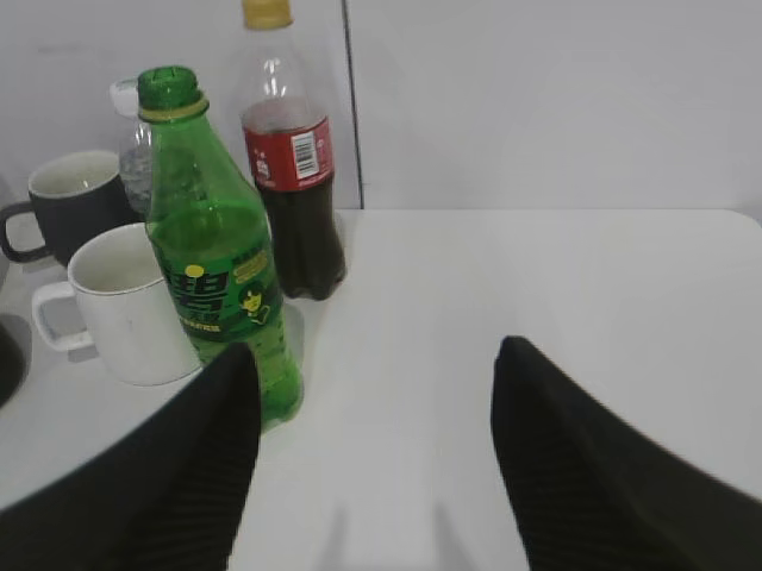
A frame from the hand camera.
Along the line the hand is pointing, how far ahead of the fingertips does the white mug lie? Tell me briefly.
About 0.246m along the axis.
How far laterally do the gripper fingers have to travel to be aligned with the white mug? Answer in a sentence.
My estimate is 0.166m to the left.
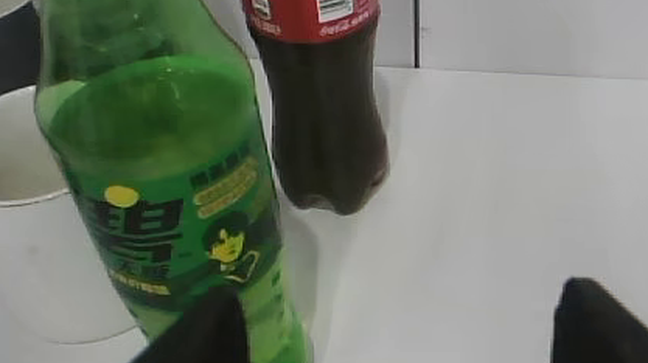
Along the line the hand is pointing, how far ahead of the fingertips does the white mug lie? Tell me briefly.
About 0.232m along the axis.
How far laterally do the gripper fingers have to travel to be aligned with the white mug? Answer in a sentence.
My estimate is 0.183m to the left.
